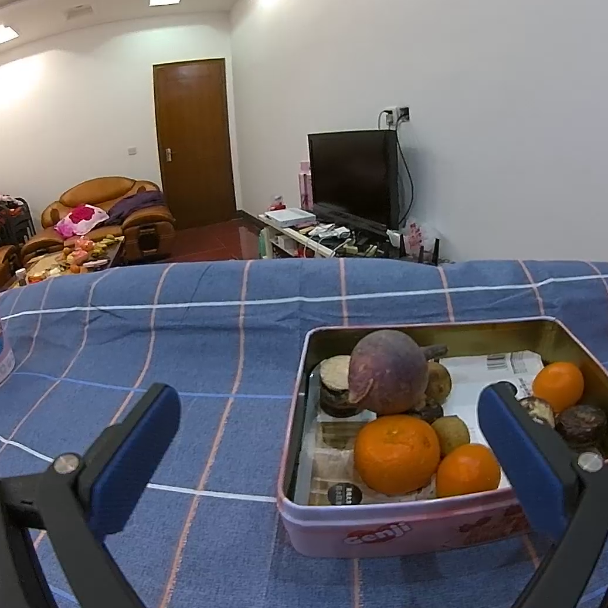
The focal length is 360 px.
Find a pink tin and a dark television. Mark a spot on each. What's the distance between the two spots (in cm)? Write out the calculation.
Pink tin: pixel (407, 527), depth ≈ 12.5 cm
Dark television: pixel (355, 180), depth ≈ 171.9 cm
Difference across the image ≈ 62.3 cm
Depth difference = 171.9 − 12.5 = 159.4 cm
Distance = √(difference across the image² + depth difference²) = √(62.3² + 159.4²) = 171.1 cm
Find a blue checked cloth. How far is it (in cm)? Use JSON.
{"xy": [206, 551], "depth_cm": 13.8}
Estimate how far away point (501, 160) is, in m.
1.113
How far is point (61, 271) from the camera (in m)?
1.518
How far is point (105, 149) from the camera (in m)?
3.315
